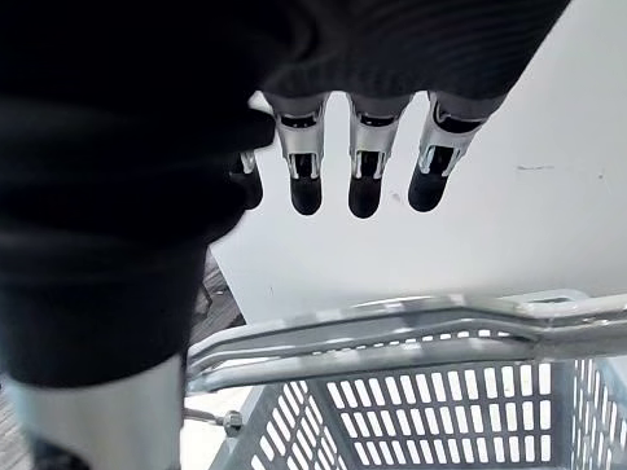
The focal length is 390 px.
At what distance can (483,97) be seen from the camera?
0.09m

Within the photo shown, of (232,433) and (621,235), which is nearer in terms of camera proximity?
(232,433)

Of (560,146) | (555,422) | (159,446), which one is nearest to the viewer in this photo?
(159,446)

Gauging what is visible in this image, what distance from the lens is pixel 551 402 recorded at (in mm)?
335

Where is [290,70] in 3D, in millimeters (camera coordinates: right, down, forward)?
(-4, -28, 71)

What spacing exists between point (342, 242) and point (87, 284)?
524mm

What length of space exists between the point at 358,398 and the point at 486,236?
0.27 m

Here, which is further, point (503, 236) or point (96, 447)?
point (503, 236)

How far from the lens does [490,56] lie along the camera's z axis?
0.07 metres

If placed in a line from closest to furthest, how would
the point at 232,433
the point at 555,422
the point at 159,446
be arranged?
the point at 159,446
the point at 232,433
the point at 555,422

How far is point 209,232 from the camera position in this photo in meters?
0.06

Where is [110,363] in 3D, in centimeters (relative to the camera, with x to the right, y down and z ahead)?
(-3.2, 2.1, 6.0)

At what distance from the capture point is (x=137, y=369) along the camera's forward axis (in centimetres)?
6.3

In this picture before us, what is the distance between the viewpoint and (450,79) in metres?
0.08

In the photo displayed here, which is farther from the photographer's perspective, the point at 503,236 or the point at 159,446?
the point at 503,236

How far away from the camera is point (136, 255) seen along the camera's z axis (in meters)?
0.06

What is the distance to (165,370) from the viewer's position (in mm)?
67

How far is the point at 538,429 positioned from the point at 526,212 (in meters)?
0.25

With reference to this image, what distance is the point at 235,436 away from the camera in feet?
0.86

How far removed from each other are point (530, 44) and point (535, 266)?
1.622 feet

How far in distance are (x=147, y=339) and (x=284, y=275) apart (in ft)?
1.84

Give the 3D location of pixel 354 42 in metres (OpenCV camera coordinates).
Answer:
(0.007, -0.031, 0.067)

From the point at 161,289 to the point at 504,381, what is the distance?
0.36 meters
